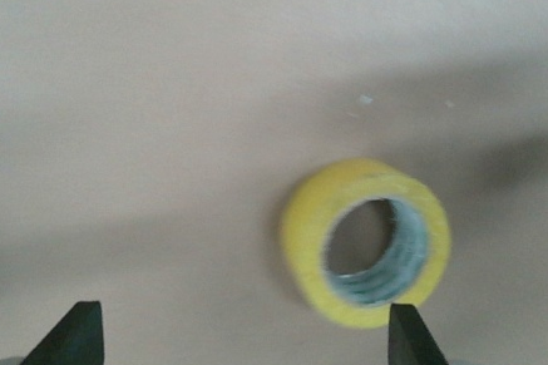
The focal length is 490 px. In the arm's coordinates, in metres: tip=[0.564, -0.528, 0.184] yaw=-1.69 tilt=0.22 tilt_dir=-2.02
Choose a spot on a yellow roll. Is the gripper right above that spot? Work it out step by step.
Yellow roll: pixel (406, 274)
Going straight down, the gripper lands at: (207, 196)
Offset right in the picture ~ 0.137 m
Offset up in the picture ~ -0.058 m
Picture right, in the arm's axes = (cos(yaw), sin(yaw)) = (cos(-1.69), sin(-1.69)) = (-0.119, -0.993)
Picture up, in the arm's axes = (-sin(yaw), cos(yaw)) = (0.993, -0.119)
Move = offset right * picture right + offset up * picture up = 0.137 * (-0.119, -0.993) + (-0.058) * (0.993, -0.119) = (-0.074, -0.129) m
New position = tip + move = (0.564, -0.528) + (-0.074, -0.129) = (0.490, -0.657) m
Length of the move = sqrt((-0.074)**2 + (-0.129)**2) = 0.149 m
Lined up (within 0.02 m)? 0.149 >= 0.02, so no
